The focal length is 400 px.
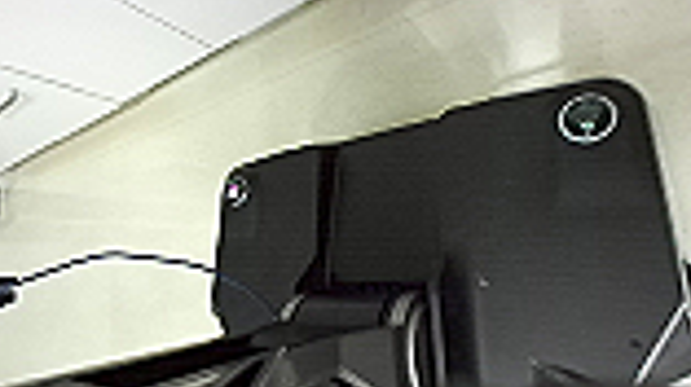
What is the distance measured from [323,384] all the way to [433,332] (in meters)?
0.127

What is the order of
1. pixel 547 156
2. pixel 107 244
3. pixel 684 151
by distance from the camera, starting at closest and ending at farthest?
pixel 547 156 → pixel 684 151 → pixel 107 244

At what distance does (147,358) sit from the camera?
0.303 meters

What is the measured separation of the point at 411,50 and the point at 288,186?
1.410 ft

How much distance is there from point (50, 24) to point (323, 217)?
33.28 inches

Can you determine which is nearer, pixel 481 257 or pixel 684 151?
pixel 481 257

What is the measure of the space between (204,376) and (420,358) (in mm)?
232

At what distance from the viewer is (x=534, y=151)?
45.4 centimetres

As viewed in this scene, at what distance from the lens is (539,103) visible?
1.509 feet

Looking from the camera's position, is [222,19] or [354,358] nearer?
[354,358]

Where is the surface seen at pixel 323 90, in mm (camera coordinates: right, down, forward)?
(-53, -253, 974)

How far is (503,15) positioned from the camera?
767 mm

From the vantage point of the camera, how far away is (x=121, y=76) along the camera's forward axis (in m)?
1.181

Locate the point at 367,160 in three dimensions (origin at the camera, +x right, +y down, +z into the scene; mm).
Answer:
(35, -53, 640)

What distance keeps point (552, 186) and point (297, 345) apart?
320 millimetres

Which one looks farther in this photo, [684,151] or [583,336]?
[684,151]

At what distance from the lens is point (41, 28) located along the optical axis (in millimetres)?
943

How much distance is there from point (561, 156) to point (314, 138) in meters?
0.627

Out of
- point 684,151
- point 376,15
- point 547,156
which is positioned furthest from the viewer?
point 376,15

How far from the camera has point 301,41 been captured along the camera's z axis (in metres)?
1.031

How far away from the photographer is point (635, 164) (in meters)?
0.402

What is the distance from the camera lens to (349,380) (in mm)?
358

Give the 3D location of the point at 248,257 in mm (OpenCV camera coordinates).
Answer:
(-165, 109, 677)
